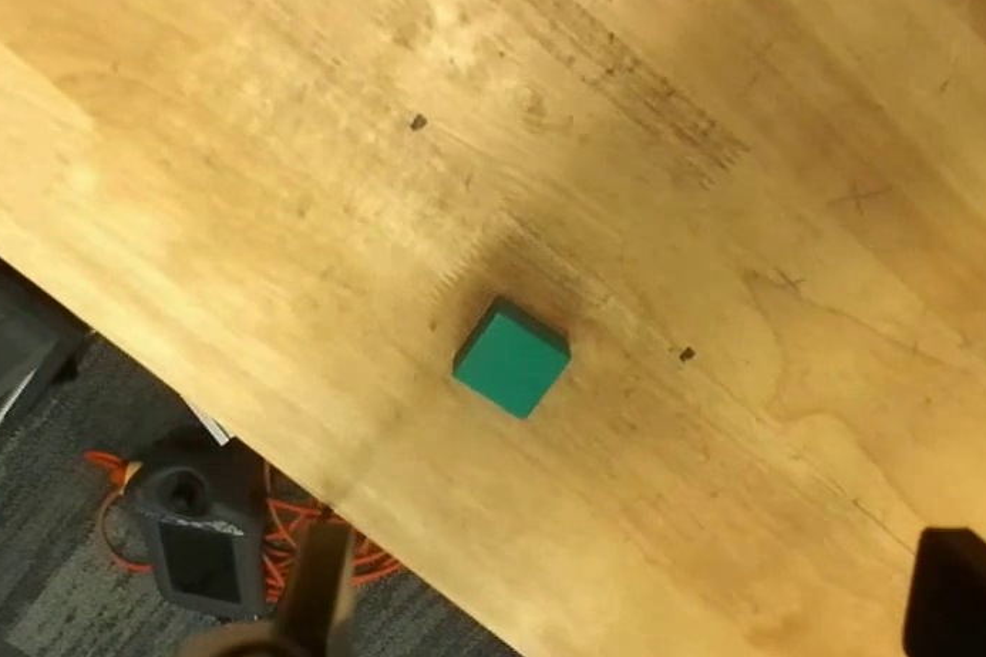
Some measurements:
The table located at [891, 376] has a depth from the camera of 16 inches.
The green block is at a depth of 16 inches.
